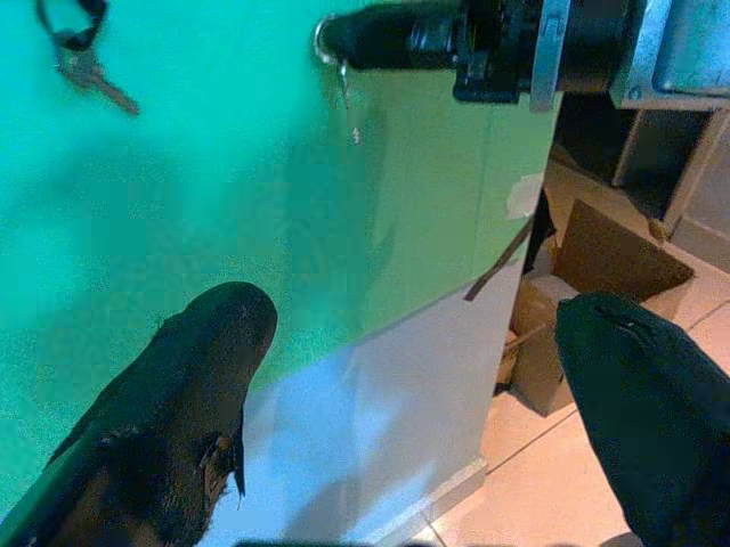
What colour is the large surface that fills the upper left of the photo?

It is bright green.

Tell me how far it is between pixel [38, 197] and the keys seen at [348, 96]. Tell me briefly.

The 3D distance between pixel [38, 197] and the keys seen at [348, 96] comes to 16.6 centimetres.

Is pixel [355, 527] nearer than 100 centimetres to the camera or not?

yes

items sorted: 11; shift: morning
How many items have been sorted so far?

11 items

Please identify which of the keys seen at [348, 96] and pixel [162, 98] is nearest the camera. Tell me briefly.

Out of the keys seen at [348, 96] and pixel [162, 98], closest to the camera is pixel [162, 98].

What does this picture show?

A wrist camera view shows two dark gripper fingers near a bright green surface, with a black and silver device at the top and an open box on a tiled floor.

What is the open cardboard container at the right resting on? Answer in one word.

Floor

